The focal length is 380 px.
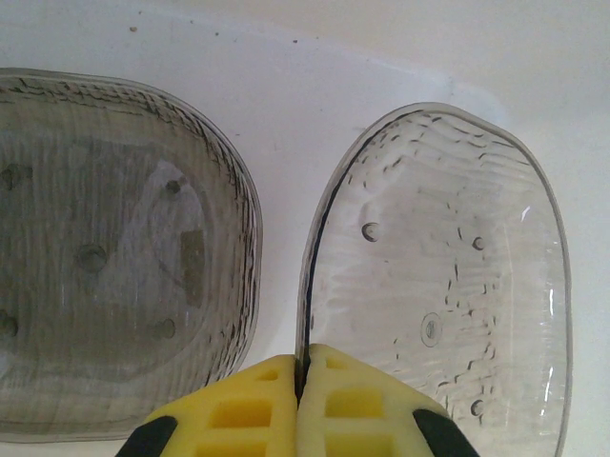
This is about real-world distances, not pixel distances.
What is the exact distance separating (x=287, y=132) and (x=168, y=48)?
66mm

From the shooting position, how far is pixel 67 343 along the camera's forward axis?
16.6 centimetres

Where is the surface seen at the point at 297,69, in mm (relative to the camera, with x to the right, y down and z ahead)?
(-1, -78, 183)

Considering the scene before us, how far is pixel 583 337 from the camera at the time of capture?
0.25 metres

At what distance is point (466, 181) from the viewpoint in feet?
0.46

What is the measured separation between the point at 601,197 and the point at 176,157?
257 mm

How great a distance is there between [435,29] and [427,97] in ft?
0.12

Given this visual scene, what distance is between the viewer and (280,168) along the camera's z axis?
0.618 ft

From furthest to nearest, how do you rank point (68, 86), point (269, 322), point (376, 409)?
point (269, 322) > point (68, 86) > point (376, 409)

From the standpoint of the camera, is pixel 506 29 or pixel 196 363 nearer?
pixel 196 363

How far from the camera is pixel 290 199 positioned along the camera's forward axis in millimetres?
191

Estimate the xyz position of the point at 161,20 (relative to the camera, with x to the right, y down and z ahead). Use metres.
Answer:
(-0.062, -0.094, 0.166)

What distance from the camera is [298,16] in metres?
0.18

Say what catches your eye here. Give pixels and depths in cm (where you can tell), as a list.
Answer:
- grey plate (114, 257): 16.7 cm
- clear plate (438, 276)

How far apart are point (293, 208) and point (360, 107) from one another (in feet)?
0.21

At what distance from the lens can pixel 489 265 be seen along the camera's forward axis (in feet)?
0.50

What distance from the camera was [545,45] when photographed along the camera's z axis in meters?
0.21

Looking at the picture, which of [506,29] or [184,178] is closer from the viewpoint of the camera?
[184,178]
